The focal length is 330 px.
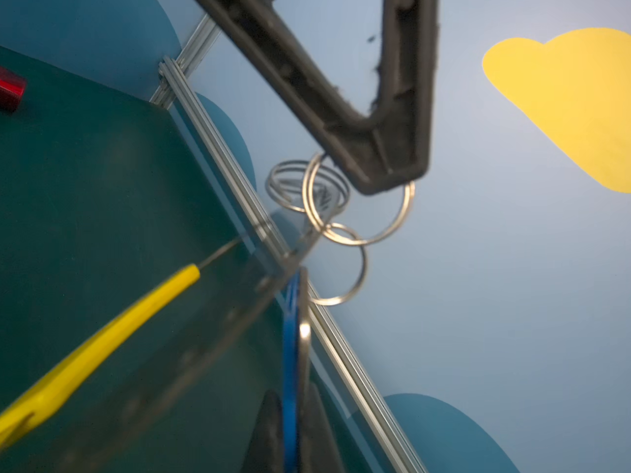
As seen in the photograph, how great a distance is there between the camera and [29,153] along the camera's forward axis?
0.403m

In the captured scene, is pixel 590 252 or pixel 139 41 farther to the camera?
pixel 139 41

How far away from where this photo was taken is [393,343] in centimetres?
57.3

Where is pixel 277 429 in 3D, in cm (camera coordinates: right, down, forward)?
(-0.9, 4.0, 7.7)

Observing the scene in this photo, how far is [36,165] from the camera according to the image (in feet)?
1.317

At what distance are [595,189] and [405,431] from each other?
0.420 metres

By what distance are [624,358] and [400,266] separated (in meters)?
0.279

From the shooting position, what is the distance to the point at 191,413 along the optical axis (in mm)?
381

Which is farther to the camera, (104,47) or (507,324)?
(104,47)

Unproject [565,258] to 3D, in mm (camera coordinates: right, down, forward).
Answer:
(321, 24, 468)

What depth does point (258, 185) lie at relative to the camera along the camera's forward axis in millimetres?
692

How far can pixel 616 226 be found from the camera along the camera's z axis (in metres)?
0.444

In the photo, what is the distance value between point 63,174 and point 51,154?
3.5 cm

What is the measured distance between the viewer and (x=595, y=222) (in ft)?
1.480

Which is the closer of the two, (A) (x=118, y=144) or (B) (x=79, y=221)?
(B) (x=79, y=221)

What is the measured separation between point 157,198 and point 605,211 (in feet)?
2.121

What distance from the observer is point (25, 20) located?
489mm

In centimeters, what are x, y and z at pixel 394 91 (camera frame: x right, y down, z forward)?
(1.5, -2.7, 6.5)

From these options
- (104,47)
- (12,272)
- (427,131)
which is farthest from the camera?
(104,47)

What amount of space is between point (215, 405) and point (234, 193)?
1.189 ft

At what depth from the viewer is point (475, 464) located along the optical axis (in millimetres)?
525

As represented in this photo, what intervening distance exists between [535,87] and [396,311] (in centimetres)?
36.2

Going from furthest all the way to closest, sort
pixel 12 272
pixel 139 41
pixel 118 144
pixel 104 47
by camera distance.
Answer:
pixel 139 41, pixel 104 47, pixel 118 144, pixel 12 272
